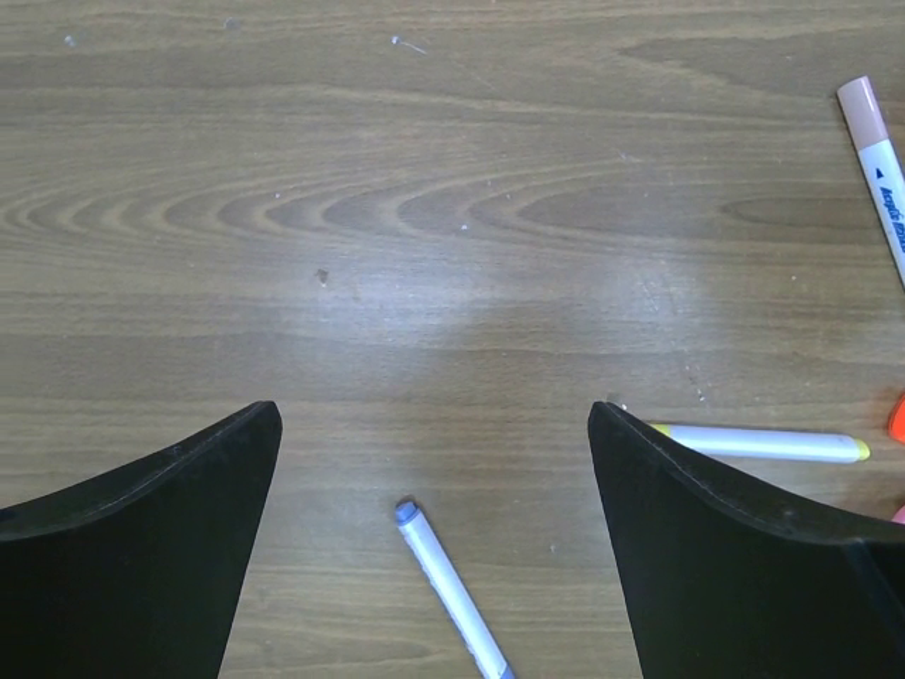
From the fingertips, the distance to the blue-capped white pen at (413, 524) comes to 13 centimetres.
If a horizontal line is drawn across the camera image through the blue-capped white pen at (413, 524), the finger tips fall above it.
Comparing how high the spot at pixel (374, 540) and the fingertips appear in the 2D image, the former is lower.
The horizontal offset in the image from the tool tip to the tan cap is 19 centimetres to the right.
